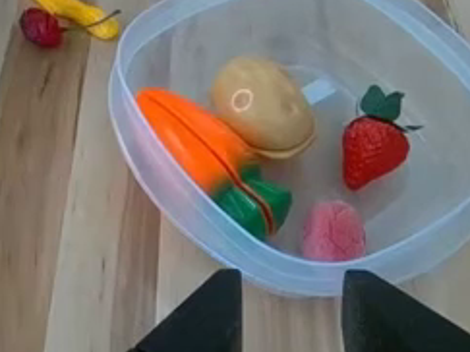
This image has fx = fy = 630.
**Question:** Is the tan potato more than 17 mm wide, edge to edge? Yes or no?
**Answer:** yes

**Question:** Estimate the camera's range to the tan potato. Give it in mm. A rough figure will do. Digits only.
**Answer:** 283

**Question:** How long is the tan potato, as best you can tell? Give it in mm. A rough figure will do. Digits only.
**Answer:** 56

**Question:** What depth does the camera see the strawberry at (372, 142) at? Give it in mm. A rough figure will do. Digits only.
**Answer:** 292

